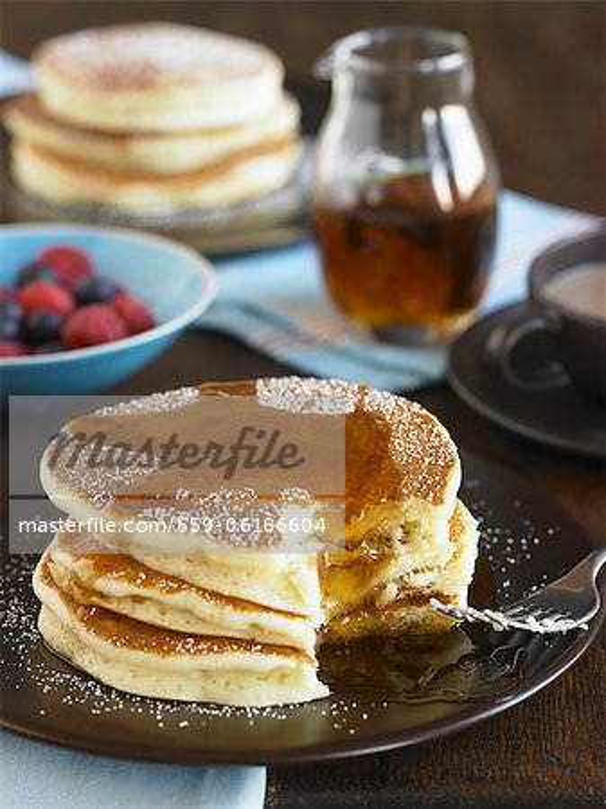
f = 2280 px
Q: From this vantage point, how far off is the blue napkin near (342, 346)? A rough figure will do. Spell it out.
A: eight hundred fifty-seven millimetres
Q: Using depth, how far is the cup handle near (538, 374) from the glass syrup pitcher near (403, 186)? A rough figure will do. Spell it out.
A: ninety-one millimetres
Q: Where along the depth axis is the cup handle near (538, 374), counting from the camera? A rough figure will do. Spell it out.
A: eight hundred three millimetres
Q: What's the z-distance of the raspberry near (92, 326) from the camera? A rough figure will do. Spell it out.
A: seven hundred eighty-nine millimetres
